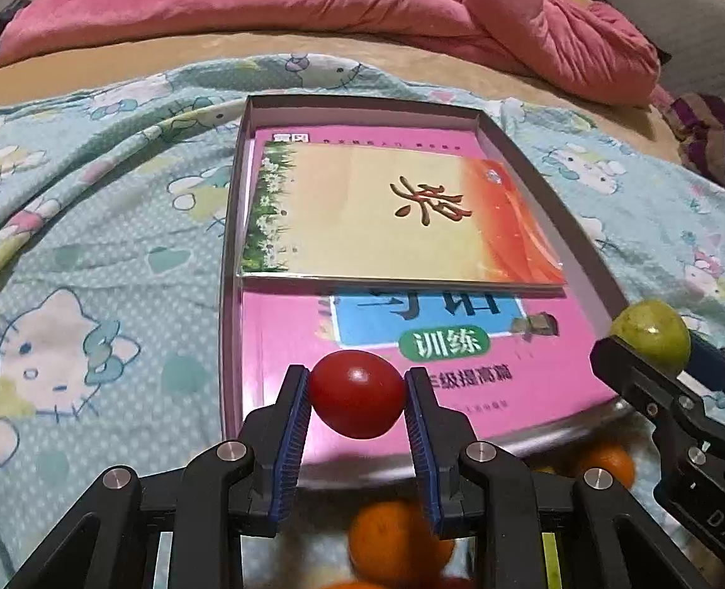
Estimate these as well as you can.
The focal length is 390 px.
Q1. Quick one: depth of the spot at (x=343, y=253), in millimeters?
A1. 218 mm.

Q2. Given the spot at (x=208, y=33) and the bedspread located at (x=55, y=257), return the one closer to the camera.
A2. The bedspread located at (x=55, y=257).

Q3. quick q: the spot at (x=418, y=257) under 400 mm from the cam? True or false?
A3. True.

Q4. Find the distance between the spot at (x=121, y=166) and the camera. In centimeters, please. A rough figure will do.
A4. 24 cm.

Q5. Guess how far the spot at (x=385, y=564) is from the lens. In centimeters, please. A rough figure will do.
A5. 11 cm.

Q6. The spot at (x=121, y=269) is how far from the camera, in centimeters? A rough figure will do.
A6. 20 cm.

